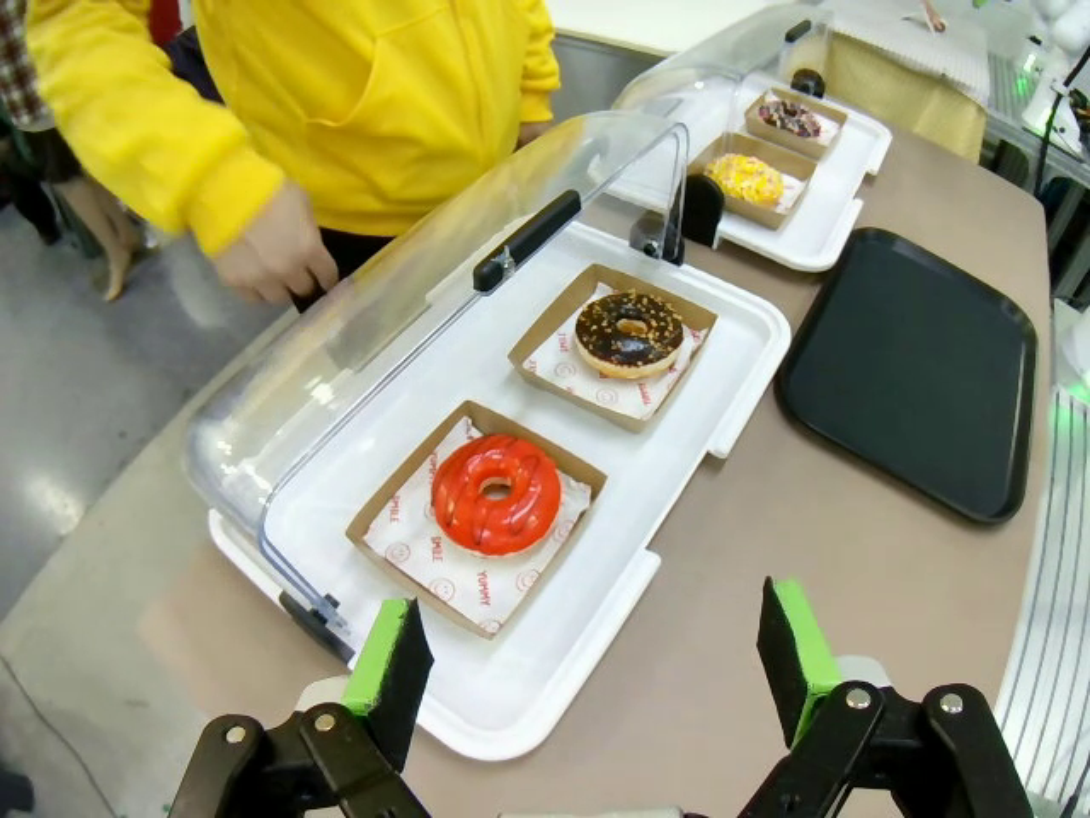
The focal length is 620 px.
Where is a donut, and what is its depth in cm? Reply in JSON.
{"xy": [489, 527], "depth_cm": 40.5}
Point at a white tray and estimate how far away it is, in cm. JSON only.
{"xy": [501, 691], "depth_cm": 37.5}
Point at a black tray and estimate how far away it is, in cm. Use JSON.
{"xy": [910, 365], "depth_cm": 53.6}
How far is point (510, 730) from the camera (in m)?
0.344
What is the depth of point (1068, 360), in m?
0.702
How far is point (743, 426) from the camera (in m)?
0.474
